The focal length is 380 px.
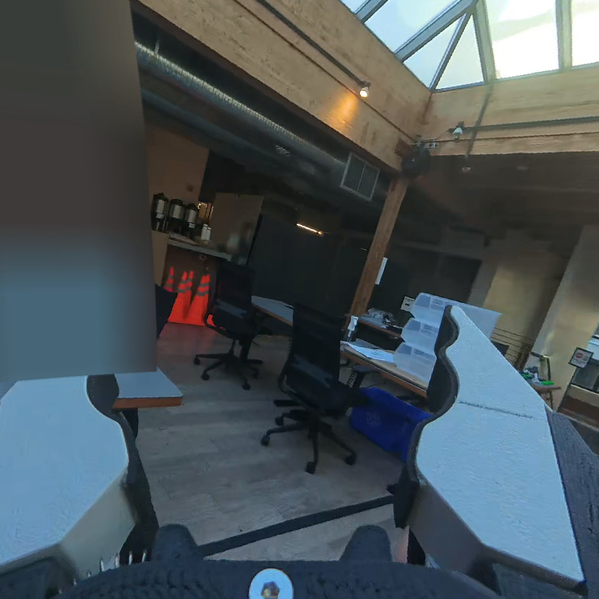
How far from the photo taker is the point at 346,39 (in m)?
4.658

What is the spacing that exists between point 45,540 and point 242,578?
0.033m

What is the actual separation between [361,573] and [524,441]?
0.151 ft

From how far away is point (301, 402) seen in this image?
251.6 cm

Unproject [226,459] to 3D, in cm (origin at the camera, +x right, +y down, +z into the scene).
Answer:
(-45.0, 99.3, 221.3)

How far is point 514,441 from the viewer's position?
0.077 meters

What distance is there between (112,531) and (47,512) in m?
0.011

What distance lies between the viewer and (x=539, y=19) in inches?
183.10

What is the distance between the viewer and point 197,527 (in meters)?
1.604

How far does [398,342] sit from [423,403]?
2.579ft

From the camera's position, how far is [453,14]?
16.155ft

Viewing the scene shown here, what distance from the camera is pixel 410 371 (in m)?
2.472

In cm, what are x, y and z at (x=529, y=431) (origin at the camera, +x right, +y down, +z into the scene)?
(4.7, 2.8, 8.0)

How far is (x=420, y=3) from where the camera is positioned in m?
4.907

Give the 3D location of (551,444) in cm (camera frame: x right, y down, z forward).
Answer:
(5.0, 2.9, 7.7)

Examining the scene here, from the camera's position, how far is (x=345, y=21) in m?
4.586

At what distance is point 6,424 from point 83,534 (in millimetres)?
34
